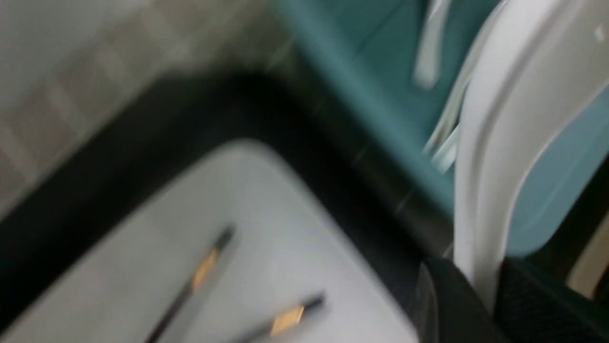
From the viewpoint of this photo, the spoon at (x=495, y=143) is 10.3 cm away.
The camera is separated from pixel (x=158, y=189) by 28.1 cm.
Measured from the camera, the closer of pixel (x=594, y=268) and pixel (x=363, y=235) is pixel (x=594, y=268).
The z-distance from the camera to pixel (x=232, y=196) is 29.0 cm.
The distance of pixel (x=363, y=235) from the spoon at (x=495, y=143) is about 20.7 cm.
The camera depth at pixel (x=181, y=234) is 28.0 cm.
